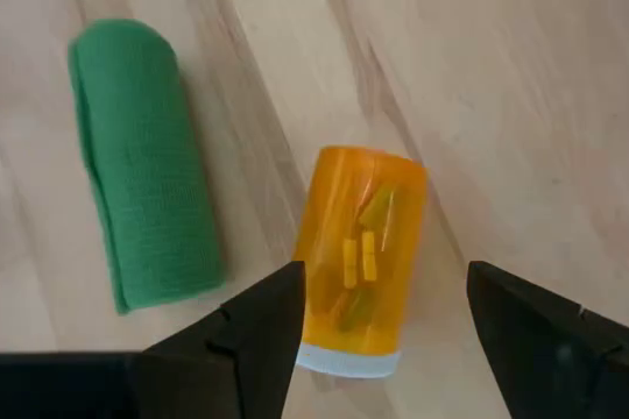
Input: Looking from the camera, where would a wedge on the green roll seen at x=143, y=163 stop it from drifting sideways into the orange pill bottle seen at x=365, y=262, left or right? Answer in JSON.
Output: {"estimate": "right"}
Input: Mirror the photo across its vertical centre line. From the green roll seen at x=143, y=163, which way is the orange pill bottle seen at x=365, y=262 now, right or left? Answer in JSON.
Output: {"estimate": "left"}
